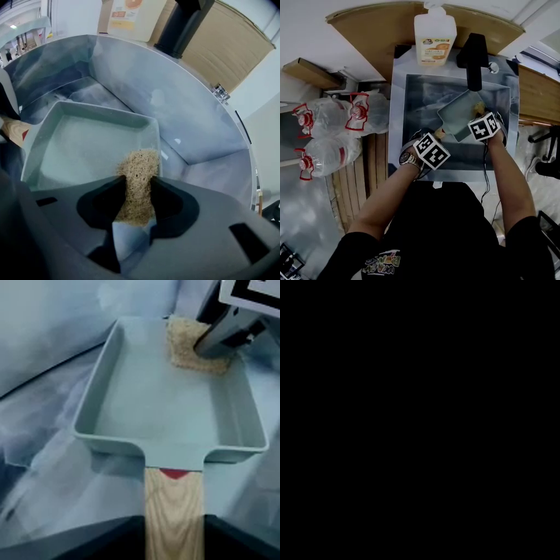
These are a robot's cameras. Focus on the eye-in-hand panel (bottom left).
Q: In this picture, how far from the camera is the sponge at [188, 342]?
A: Approximately 226 mm.
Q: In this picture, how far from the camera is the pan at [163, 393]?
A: Approximately 221 mm.
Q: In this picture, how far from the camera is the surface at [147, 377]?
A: Approximately 236 mm.
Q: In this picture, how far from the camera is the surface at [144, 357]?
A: Approximately 260 mm.
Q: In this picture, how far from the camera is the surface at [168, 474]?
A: Approximately 118 mm.
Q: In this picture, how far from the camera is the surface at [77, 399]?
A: Approximately 217 mm.
